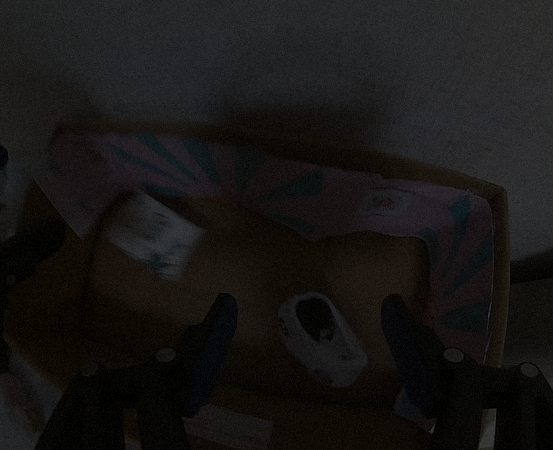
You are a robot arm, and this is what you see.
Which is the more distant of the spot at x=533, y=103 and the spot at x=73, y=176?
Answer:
the spot at x=73, y=176
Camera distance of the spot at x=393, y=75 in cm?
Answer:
9.2 centimetres
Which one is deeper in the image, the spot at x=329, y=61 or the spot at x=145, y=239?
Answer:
the spot at x=145, y=239
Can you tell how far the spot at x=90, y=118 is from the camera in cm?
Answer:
15.2 centimetres
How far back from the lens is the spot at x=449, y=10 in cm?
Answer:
5.6 centimetres
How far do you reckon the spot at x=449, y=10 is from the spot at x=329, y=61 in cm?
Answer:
5.0 centimetres
